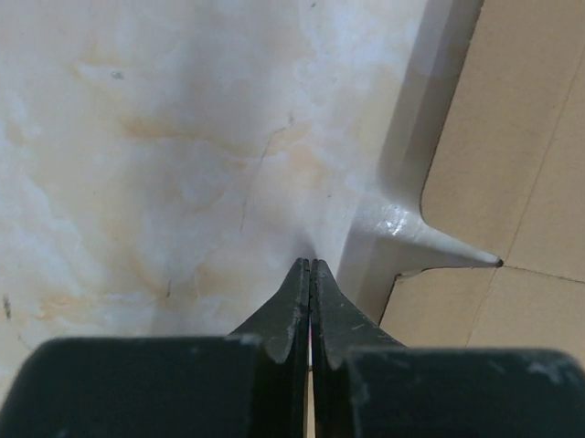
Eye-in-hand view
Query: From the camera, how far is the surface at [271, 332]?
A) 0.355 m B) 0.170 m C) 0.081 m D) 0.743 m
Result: C
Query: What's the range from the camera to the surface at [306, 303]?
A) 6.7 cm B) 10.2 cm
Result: B
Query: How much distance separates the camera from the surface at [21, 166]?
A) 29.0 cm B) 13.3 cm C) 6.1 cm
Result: B
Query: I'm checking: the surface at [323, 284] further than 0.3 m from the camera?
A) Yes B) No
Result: B
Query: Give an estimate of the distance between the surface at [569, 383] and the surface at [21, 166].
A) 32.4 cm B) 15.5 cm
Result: B
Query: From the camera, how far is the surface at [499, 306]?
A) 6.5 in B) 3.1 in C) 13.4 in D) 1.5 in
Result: A
